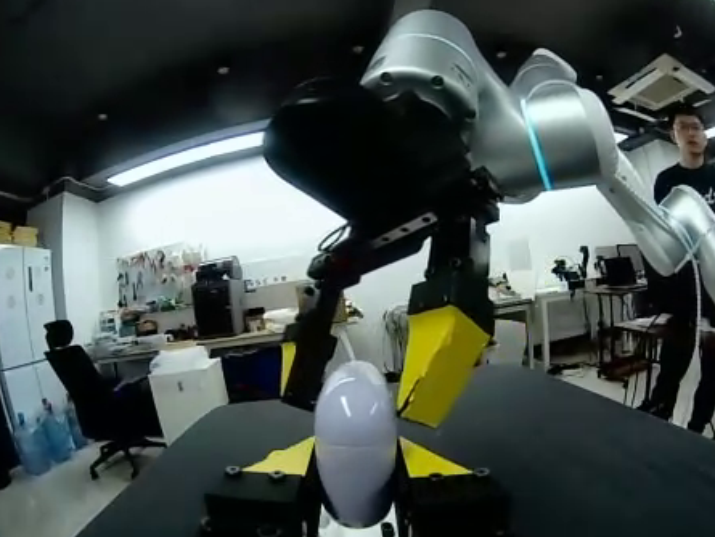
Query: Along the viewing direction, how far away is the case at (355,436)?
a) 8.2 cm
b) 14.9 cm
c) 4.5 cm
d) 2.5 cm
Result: a) 8.2 cm
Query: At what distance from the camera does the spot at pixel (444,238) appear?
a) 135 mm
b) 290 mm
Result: a) 135 mm
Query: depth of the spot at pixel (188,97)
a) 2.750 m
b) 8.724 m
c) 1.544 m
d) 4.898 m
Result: a) 2.750 m
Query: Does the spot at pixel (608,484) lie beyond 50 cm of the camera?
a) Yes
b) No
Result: b) No
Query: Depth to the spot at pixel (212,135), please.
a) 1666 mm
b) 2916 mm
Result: b) 2916 mm
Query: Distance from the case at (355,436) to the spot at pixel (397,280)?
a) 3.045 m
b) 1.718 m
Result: a) 3.045 m
